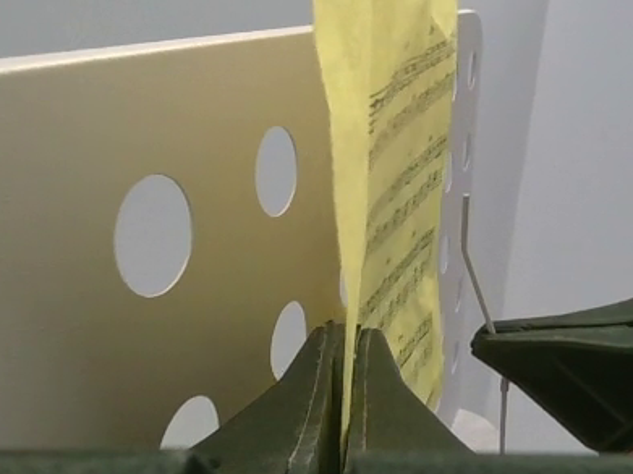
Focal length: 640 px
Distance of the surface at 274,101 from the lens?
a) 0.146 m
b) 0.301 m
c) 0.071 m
a

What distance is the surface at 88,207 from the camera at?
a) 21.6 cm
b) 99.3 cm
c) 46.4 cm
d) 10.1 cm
d

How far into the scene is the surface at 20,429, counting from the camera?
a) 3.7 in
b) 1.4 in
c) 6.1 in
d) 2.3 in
a

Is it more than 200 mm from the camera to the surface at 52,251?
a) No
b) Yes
a

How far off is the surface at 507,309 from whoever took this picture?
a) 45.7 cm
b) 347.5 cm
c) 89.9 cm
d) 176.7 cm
c

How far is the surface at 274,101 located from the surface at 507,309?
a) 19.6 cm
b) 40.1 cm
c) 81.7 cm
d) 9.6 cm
c

